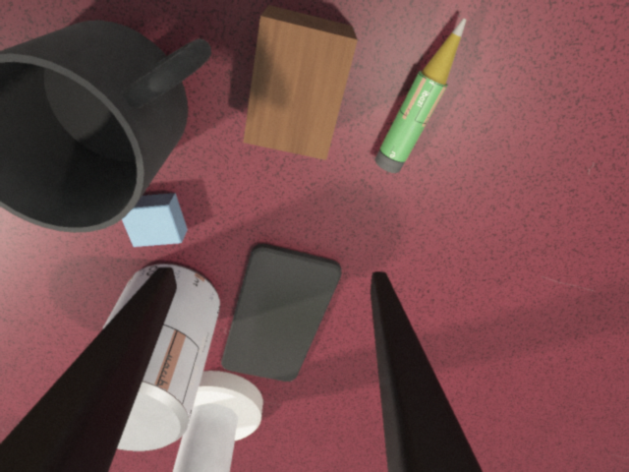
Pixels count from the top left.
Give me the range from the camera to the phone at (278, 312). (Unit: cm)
34.8
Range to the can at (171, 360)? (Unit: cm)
26.5
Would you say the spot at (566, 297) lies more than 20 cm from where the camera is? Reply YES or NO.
YES
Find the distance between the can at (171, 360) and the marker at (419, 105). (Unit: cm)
21.1
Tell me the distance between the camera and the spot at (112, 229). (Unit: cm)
31.3
